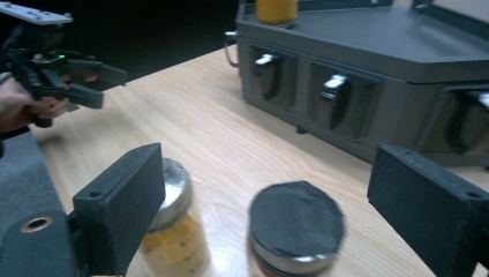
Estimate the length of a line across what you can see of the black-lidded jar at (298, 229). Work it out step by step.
True size: about 5.2 cm
Endpoints: (248, 229), (344, 229)
Size in the image = 344 - 248 = 96 px
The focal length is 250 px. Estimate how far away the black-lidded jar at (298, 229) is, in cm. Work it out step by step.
Distance = focal length * true size / size in the image = 250 * 5.2 / 96 = 13.5 cm
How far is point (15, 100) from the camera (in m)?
0.344
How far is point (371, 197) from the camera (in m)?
0.099
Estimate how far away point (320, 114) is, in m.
0.307
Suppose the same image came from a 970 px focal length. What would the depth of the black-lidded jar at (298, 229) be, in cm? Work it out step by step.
Distance = focal length * true size / size in the image = 970 * 5.2 / 96 = 52.5 cm
